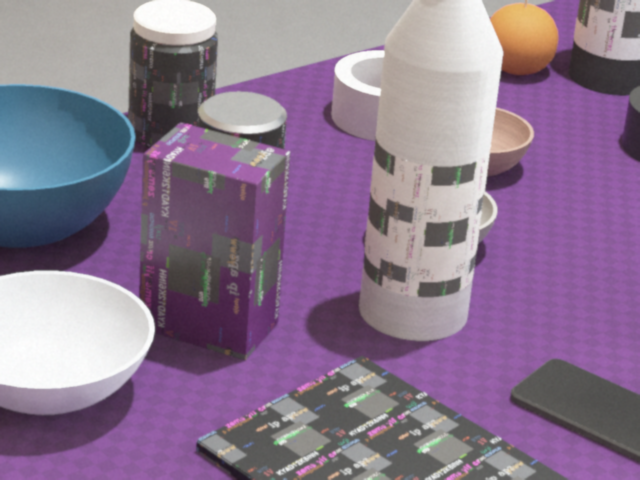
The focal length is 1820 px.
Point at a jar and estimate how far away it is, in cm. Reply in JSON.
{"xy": [170, 67], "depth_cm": 163.5}
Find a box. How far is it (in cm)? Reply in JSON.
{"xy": [213, 238], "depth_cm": 135.3}
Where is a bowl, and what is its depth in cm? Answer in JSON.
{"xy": [67, 340], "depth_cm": 138.1}
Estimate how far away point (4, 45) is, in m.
3.986
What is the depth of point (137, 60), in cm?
164.8
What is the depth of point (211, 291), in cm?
137.6
